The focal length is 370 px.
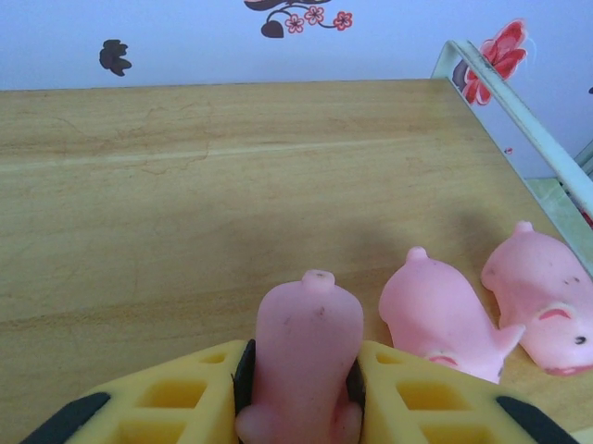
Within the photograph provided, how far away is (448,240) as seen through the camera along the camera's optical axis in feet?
0.502

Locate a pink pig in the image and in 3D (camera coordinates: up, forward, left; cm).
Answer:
(301, 351), at (-2.7, 7.5, -0.1)

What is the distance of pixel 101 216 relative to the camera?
0.466ft

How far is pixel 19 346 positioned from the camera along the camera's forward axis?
112 millimetres

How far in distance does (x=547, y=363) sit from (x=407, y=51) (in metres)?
0.408

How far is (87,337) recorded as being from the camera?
11.6cm

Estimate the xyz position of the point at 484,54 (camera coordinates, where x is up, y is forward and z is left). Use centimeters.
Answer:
(21.0, 45.1, -23.5)

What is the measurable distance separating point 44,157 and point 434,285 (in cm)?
16.5

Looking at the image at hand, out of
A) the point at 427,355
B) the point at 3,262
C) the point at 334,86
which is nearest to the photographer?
the point at 427,355

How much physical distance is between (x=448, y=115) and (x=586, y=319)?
13.1 centimetres

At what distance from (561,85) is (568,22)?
10.1 cm

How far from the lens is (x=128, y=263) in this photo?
13.2 cm

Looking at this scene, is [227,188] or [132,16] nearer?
[227,188]

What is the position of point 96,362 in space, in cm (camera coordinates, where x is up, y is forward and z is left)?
(-4.4, 11.2, 6.2)

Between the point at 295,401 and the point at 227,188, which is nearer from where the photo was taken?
the point at 295,401

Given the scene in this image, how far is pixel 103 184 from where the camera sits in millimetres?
151

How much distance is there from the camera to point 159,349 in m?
0.116

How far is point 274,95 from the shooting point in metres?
0.198
